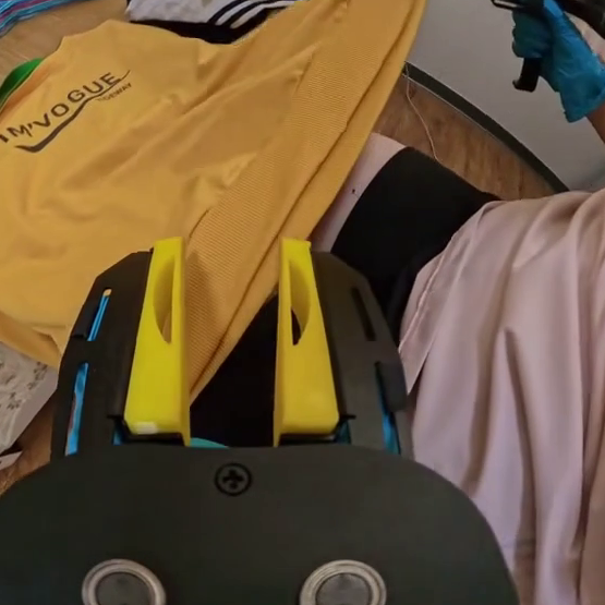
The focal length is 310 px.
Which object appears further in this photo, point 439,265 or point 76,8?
point 76,8

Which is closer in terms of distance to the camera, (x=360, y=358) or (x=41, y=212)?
(x=360, y=358)

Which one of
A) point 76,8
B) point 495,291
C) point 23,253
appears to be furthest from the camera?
point 76,8

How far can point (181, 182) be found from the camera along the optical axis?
262mm

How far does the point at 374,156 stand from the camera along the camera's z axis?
0.27 m

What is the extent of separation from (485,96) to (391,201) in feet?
5.62

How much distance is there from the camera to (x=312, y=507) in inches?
2.01

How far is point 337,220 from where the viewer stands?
26.9 cm

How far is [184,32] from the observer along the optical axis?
0.35 m

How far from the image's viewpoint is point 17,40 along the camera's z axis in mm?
279

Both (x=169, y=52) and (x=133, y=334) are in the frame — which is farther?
(x=169, y=52)

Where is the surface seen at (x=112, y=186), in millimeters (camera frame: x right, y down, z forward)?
(-187, -110, 250)

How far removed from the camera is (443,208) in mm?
256

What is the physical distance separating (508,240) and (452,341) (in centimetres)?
8.8

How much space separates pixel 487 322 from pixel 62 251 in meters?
0.33

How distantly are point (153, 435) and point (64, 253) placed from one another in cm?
25.0

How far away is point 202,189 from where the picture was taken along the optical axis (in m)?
0.26

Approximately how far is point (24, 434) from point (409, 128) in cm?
178.9

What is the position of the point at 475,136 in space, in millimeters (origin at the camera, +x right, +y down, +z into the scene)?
(977, -825, 1376)

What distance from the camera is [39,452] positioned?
572 mm

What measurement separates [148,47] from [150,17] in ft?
0.35

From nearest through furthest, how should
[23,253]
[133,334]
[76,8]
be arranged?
[133,334], [23,253], [76,8]

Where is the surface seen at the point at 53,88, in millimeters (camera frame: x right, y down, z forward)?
(-343, -289, 262)
